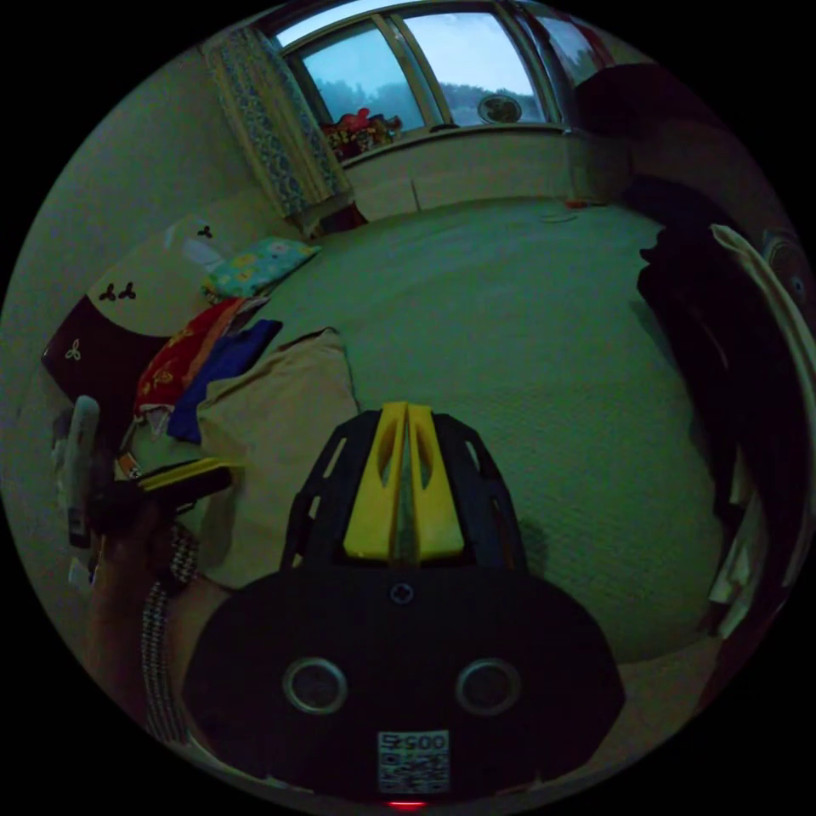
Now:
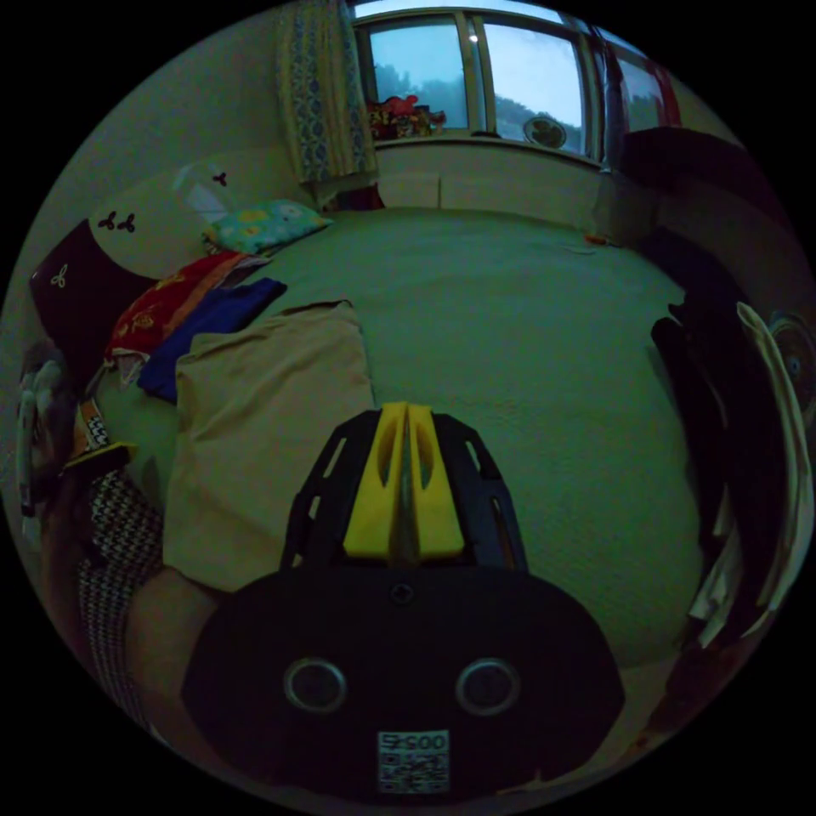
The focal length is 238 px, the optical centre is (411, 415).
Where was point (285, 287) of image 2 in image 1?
[280, 324]
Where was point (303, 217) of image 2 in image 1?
[291, 251]
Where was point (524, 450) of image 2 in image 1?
[499, 439]
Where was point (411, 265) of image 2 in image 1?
[391, 277]
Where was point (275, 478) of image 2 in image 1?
[284, 496]
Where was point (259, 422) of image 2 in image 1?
[268, 451]
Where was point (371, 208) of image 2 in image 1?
[354, 226]
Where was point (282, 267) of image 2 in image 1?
[279, 303]
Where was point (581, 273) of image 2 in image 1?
[562, 242]
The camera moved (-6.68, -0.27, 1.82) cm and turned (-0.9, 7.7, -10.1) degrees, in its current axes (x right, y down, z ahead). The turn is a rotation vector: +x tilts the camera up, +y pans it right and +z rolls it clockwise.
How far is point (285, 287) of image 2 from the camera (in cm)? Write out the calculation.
Same point in image 1: (280, 324)
Lens distortion: too large to triangulate
Depth: about 54.6 cm
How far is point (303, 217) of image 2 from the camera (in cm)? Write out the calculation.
Same point in image 1: (291, 251)
Lens distortion: too large to triangulate
Depth: about 105.8 cm
